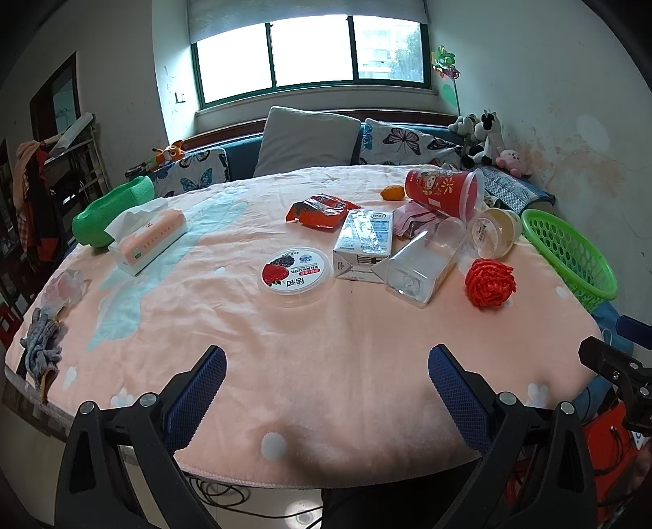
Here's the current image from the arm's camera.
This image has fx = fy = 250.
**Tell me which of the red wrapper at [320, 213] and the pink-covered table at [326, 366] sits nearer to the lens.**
the pink-covered table

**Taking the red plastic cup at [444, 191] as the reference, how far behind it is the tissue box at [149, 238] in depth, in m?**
about 0.058 m

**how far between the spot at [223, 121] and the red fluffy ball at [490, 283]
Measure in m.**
about 2.172 m

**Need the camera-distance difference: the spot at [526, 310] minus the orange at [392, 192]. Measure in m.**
about -0.227 m

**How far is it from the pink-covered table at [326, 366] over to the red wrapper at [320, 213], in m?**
about 0.254 m

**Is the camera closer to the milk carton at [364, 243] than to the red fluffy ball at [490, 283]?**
no

